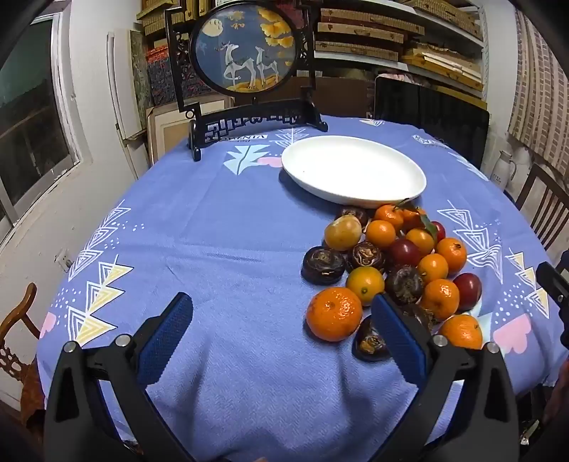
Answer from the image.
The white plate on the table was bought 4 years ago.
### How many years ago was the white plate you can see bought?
4 years ago

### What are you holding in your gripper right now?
Nothing

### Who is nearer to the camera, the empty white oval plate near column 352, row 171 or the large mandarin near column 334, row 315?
the large mandarin

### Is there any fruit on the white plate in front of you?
No, it's empty

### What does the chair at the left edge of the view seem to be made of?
It seems to be made of wood.

